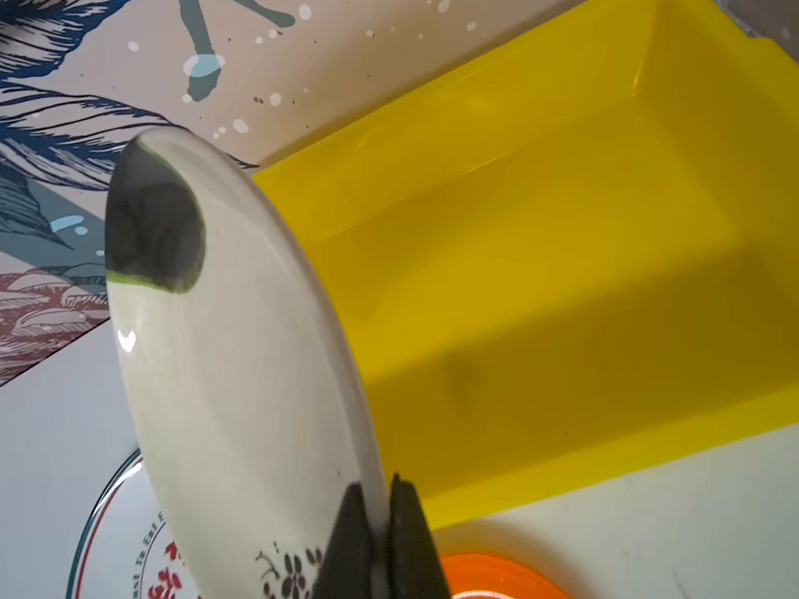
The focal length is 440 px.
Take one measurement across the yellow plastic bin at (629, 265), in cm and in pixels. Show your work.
True size ≈ 24.0 cm
Edges: (538, 28), (724, 442)
Size in pixels = sqrt((724 - 538)^2 + (442 - 28)^2) = 454 px
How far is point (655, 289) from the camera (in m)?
0.295
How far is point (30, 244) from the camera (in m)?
0.405
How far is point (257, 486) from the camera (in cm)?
13.7
